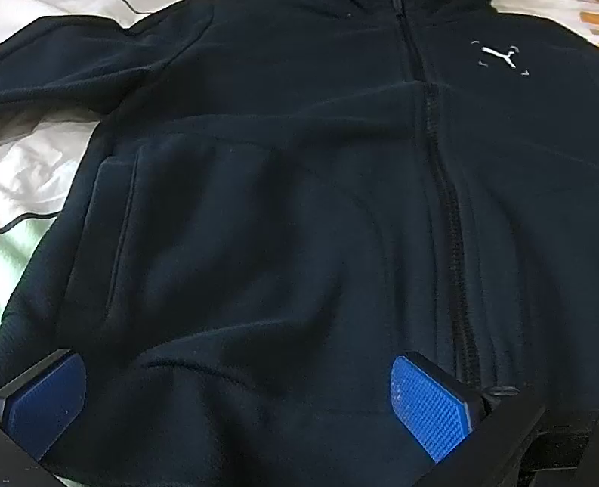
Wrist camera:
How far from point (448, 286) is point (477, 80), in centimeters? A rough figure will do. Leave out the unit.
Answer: 21
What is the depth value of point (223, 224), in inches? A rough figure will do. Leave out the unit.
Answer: 11
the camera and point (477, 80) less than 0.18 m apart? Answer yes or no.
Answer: no
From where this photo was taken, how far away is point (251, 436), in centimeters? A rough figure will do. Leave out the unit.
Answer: 21
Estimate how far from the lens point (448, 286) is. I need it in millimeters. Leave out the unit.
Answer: 263
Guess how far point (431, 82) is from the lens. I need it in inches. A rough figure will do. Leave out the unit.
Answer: 16
